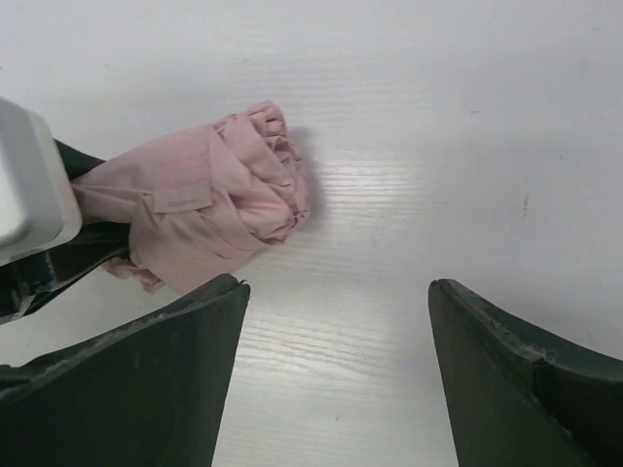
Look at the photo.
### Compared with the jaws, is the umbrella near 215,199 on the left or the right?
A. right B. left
B

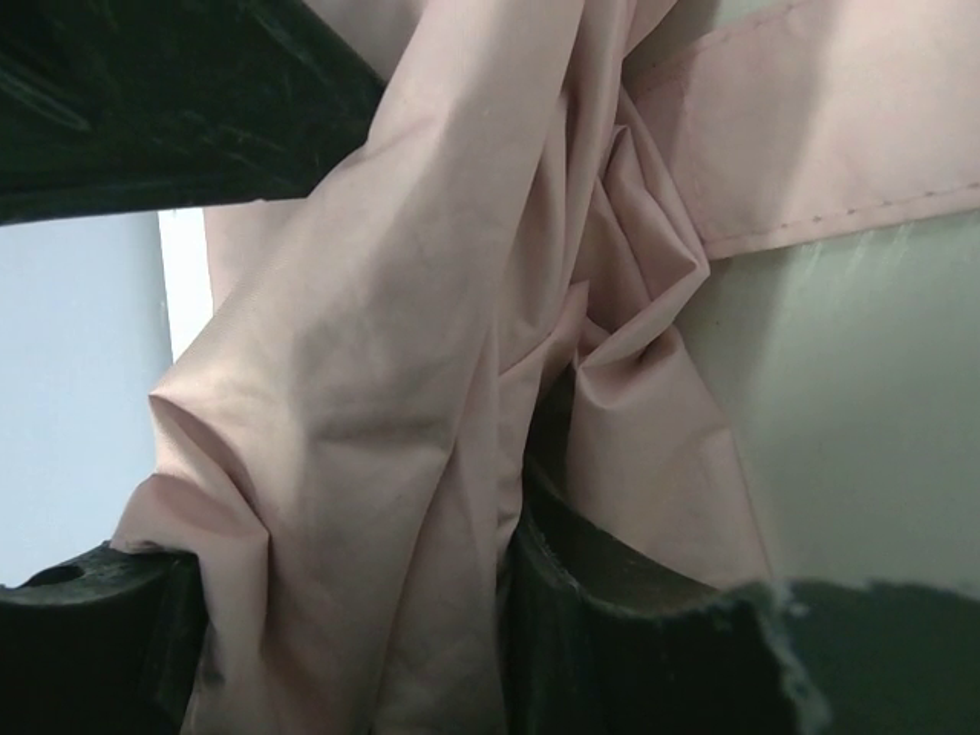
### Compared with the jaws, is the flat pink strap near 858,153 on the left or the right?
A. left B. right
B

